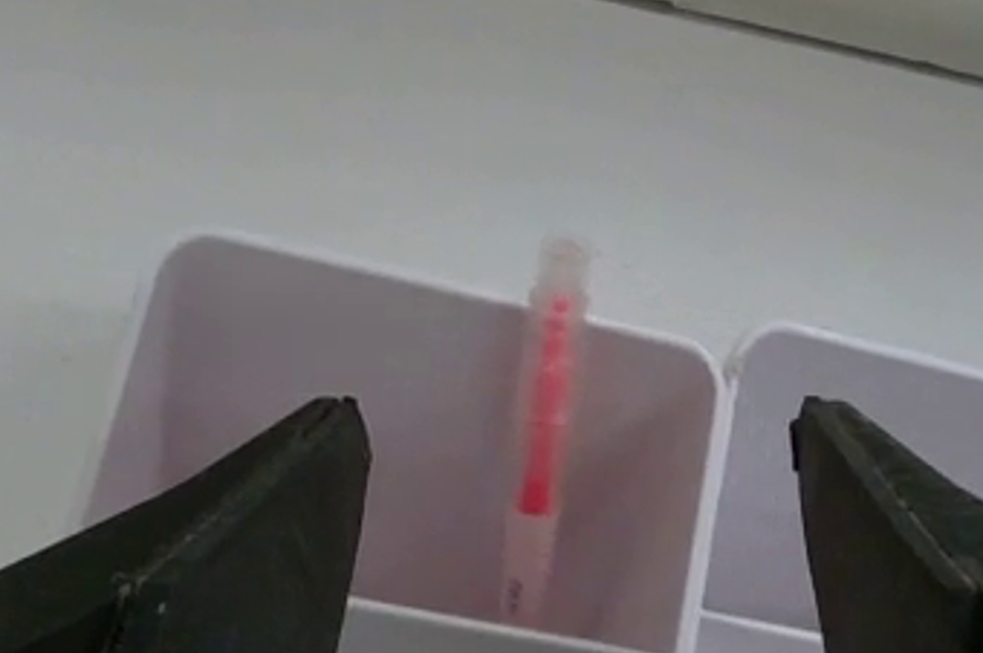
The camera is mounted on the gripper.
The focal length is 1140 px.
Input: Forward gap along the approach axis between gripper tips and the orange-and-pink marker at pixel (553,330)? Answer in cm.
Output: 3.4 centimetres.
